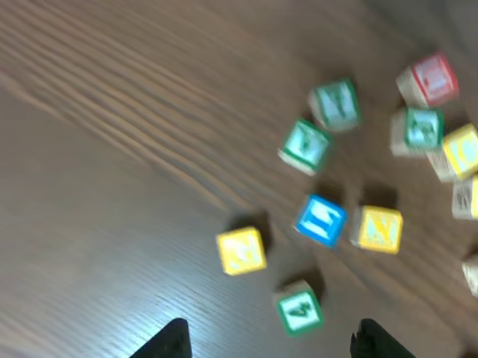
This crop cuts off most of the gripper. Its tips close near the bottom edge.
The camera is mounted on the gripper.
end effector advance needed to reach the pale-yellow-topped cube @ (464, 148): 21 cm
the pale-yellow-topped cube @ (464, 148) lateral side relative to the gripper: Right
